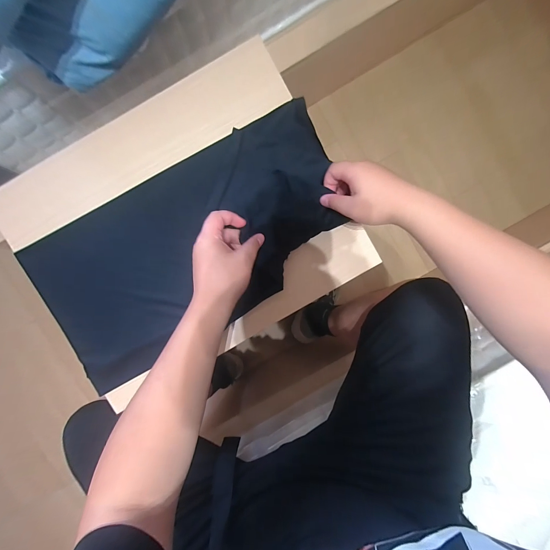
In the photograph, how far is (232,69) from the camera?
1.409 ft

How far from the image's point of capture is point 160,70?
1.801 ft

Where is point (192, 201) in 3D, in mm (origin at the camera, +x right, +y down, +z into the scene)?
(-129, -114, 419)

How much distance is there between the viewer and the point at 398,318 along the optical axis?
0.43 meters

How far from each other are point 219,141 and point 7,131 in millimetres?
409

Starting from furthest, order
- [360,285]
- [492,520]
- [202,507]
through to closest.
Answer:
[360,285], [492,520], [202,507]

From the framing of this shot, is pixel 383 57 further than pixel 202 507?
Yes

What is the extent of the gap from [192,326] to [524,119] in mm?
1384

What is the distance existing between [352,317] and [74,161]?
56.3 centimetres

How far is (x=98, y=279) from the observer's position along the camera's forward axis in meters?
0.41

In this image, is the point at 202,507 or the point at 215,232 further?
the point at 202,507

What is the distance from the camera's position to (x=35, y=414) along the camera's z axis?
913mm

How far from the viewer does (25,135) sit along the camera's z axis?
1.667 feet

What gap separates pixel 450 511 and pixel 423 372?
0.537 feet

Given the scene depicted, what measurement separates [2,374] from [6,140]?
2.356 ft

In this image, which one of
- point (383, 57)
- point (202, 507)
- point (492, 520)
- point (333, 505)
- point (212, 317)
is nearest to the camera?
point (212, 317)

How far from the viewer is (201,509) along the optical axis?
1.261 feet

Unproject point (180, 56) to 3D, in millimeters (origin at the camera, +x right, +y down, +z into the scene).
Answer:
(-192, -440, 546)

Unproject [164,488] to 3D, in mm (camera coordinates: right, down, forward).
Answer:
(-106, 205, 251)

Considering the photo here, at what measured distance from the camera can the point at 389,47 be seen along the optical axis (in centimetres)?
102.9

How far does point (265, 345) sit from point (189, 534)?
0.60 metres

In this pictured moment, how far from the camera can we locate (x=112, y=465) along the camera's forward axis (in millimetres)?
243
